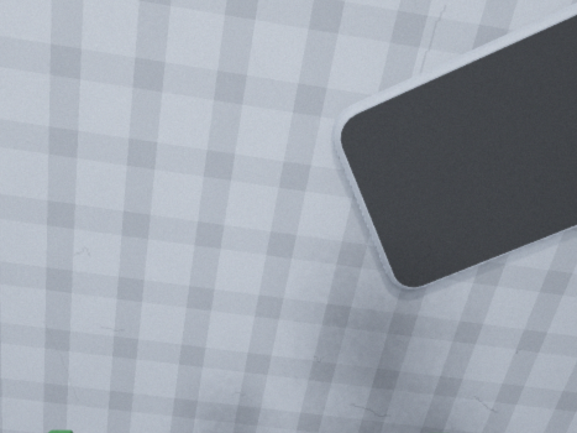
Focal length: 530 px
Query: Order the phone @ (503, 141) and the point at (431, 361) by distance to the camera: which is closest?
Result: the phone @ (503, 141)
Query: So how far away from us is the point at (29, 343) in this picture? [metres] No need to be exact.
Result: around 0.21 metres
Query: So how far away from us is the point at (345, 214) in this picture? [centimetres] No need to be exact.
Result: around 20 centimetres
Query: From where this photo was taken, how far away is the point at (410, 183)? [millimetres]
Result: around 193 millimetres
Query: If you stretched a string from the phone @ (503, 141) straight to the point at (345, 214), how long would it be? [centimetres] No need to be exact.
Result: around 6 centimetres
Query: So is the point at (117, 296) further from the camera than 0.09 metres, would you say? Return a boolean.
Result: true
